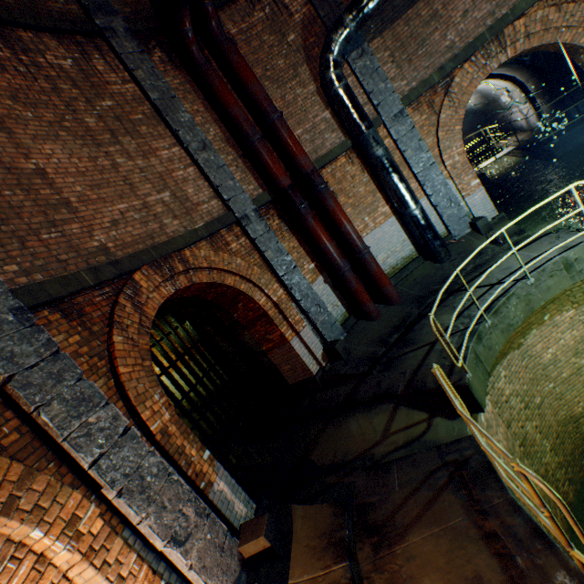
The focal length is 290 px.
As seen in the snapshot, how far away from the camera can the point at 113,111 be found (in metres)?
6.22

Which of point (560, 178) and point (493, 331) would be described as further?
point (560, 178)

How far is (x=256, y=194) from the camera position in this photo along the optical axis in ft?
25.8

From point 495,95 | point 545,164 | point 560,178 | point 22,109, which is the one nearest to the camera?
point 22,109

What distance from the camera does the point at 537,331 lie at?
259 inches

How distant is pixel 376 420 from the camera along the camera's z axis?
5.60 metres

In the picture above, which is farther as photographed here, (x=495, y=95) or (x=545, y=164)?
(x=495, y=95)

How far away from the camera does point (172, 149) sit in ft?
22.5

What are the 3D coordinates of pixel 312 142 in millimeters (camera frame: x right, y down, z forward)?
(605, -4395, 8602)

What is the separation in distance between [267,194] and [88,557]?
24.2 ft

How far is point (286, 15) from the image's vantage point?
26.9 ft

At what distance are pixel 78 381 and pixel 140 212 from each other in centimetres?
363

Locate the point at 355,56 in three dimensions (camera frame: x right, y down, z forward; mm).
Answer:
(1790, -6658, 8242)

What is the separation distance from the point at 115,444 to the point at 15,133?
16.5 feet

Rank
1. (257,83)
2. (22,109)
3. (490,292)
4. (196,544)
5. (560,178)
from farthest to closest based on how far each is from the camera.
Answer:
(560,178) > (257,83) > (490,292) > (22,109) > (196,544)

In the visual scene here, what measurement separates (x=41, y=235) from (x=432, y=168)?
9535mm

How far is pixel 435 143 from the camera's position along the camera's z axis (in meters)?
8.80

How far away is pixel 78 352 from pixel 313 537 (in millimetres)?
3926

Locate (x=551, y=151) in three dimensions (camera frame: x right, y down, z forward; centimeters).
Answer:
(987, -533, 1110)

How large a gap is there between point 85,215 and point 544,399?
10175mm

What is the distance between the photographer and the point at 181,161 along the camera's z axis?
6906 millimetres

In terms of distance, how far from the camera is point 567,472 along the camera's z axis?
266 inches

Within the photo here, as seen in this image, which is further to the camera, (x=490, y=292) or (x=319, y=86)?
(x=319, y=86)
